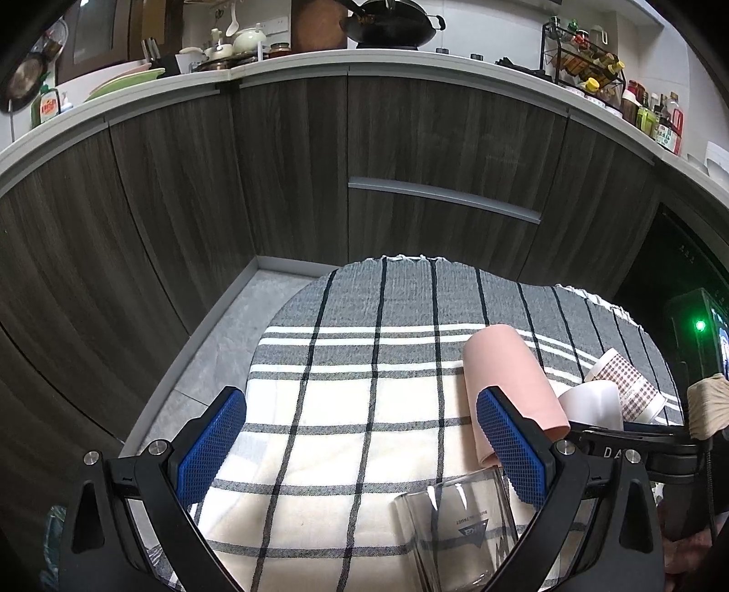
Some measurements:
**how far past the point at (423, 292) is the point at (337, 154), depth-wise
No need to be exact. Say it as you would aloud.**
thirty-eight centimetres

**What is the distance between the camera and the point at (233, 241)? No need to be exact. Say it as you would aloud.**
eighty-nine centimetres

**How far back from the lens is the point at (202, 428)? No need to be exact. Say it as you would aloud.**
seven centimetres

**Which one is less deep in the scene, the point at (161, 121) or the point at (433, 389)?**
the point at (433, 389)

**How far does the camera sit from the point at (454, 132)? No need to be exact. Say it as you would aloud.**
sixty centimetres

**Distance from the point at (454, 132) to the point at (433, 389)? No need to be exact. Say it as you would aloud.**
sixty-seven centimetres

